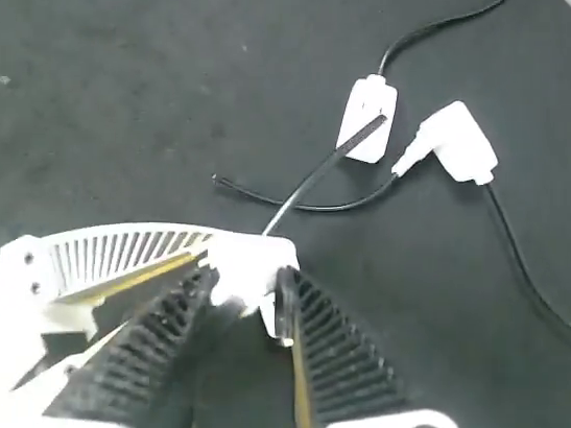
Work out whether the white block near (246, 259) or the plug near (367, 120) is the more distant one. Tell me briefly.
The plug sits farther back.

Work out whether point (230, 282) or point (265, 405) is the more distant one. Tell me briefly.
Point (265, 405) sits farther back.

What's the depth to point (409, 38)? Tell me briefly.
Close to 32.8 centimetres.

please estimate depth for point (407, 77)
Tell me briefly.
32.5 centimetres or so.

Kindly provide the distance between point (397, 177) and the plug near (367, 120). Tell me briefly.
Best guess: 4.7 centimetres.

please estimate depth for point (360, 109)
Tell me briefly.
I'd estimate 30.0 centimetres.

